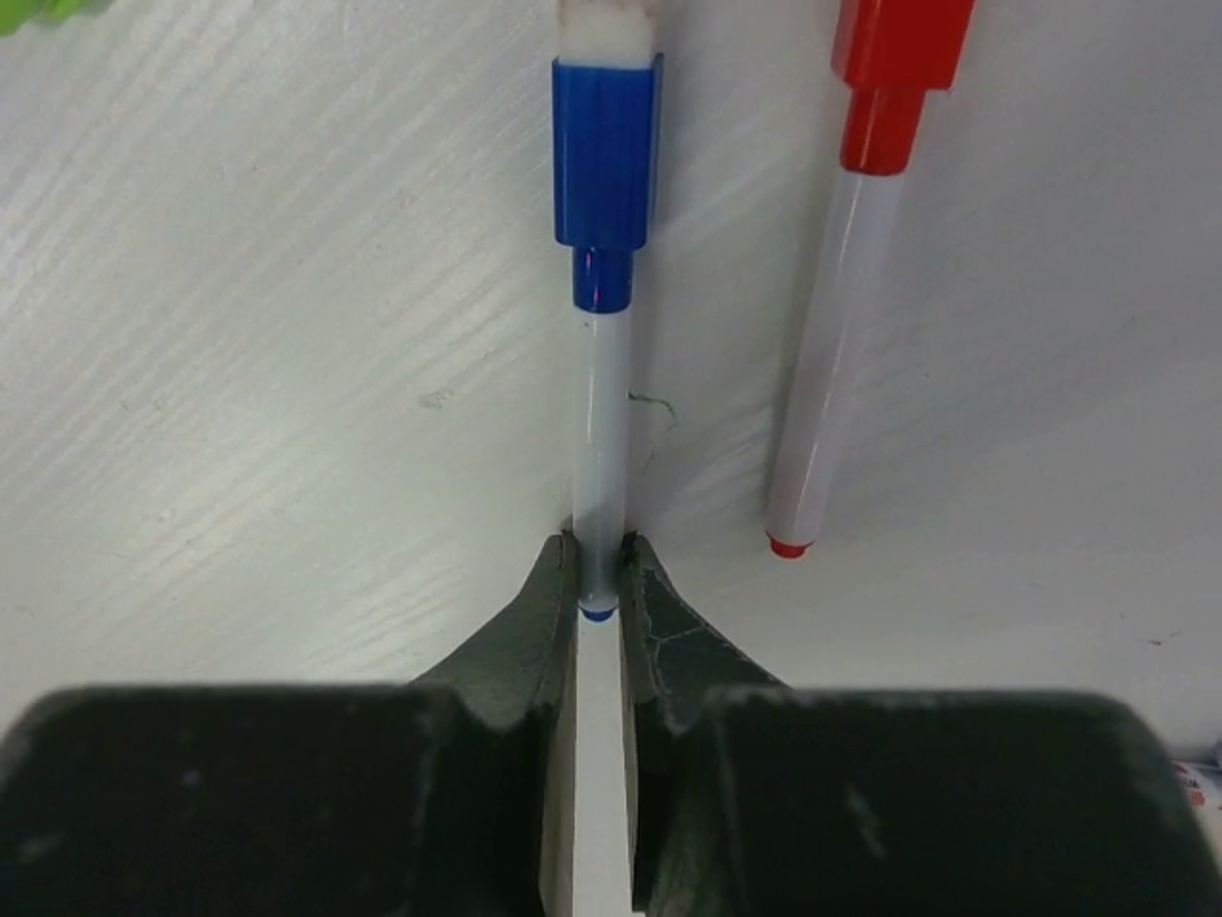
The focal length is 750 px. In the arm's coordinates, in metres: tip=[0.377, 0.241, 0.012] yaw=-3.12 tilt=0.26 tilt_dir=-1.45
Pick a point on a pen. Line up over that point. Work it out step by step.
Pen: at (898, 48)
Going straight down, the gripper lands at: (601, 541)
Offset right in the image ≈ 0.036 m
Offset up in the image ≈ 0.089 m
Image right, in the arm's axes = (cos(yaw), sin(yaw)) = (cos(-3.12), sin(-3.12)) = (-1.000, -0.022)
Image up, in the arm's axes = (-sin(yaw), cos(yaw)) = (0.022, -1.000)
Move = offset right × image right + offset up × image up = 0.036 × (-1.000, -0.022) + 0.089 × (0.022, -1.000) = (-0.034, -0.090) m
Target = tip + move = (0.377, 0.241) + (-0.034, -0.090) = (0.343, 0.151) m
Length of the move = √((-0.034)² + (-0.090)²) = 0.096 m
Lined up before the move (within 0.02 m)? 0.096 ≥ 0.02, so no
